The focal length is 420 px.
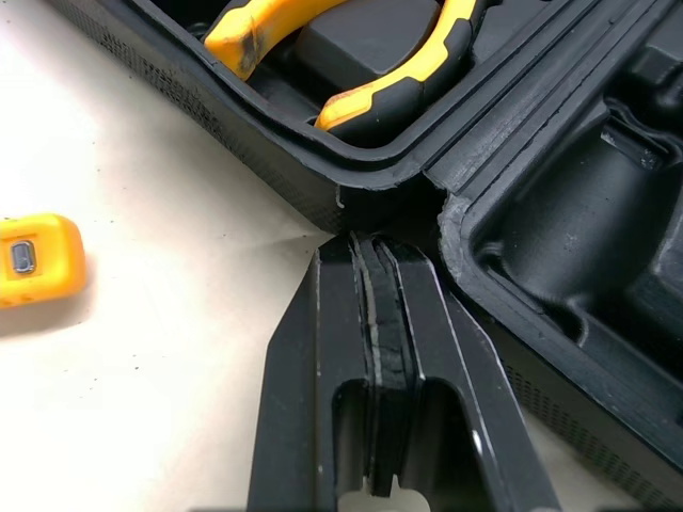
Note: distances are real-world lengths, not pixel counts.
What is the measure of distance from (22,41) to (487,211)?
5.64 inches

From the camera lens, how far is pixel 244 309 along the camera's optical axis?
0.100 metres

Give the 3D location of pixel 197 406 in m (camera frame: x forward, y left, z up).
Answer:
(0.090, 0.031, -0.033)

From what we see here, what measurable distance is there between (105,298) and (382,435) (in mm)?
74

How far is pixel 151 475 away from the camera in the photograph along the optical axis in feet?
0.274

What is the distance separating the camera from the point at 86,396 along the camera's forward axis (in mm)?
88

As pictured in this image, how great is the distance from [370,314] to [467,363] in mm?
15

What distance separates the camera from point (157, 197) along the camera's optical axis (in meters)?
0.109

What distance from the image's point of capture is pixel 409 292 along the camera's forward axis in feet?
0.221

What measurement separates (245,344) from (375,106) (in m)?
0.060

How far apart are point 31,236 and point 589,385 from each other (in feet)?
0.355

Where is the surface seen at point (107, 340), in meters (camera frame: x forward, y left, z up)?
(0.094, 0.053, -0.019)

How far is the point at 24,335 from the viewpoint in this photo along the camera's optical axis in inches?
3.61

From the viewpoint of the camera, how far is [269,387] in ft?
0.183

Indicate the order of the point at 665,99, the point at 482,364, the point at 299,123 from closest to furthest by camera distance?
the point at 482,364 → the point at 299,123 → the point at 665,99

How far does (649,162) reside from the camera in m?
0.115

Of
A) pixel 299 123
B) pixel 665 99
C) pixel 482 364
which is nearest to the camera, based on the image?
pixel 482 364

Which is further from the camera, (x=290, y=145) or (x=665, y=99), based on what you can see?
(x=665, y=99)

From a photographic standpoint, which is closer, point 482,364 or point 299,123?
point 482,364

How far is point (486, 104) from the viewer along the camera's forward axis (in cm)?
9.1

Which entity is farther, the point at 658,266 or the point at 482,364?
the point at 658,266

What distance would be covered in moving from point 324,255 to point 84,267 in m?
0.056

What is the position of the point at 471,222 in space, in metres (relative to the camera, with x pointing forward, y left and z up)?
(0.078, -0.024, 0.006)
